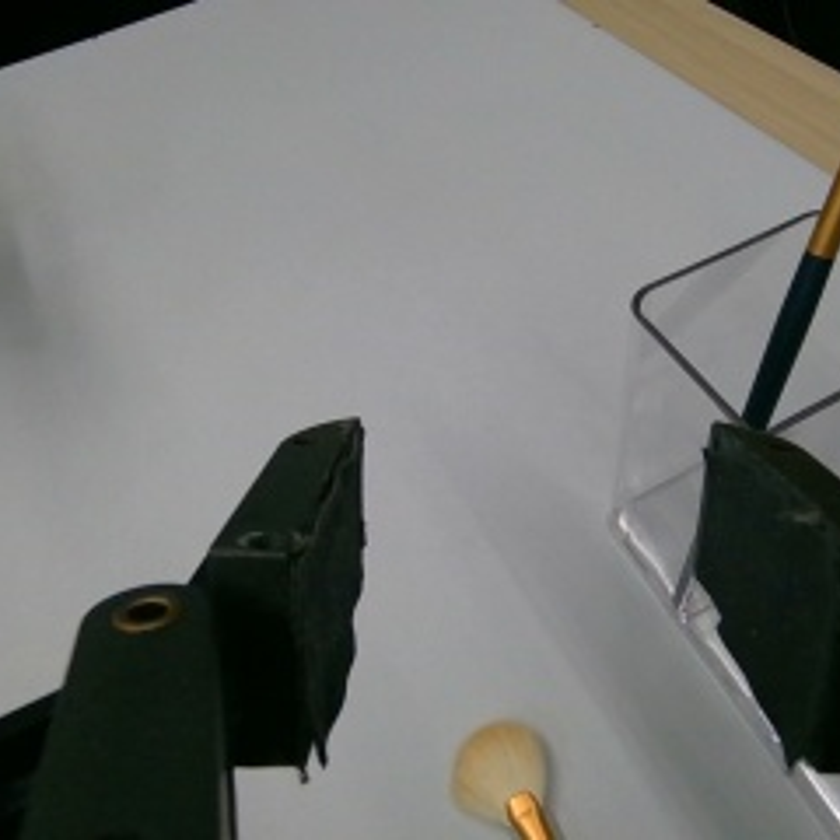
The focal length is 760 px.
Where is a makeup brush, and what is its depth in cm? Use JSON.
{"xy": [498, 789], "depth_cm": 20.3}
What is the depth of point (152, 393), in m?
0.307
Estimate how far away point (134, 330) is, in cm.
33.0
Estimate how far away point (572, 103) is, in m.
0.394
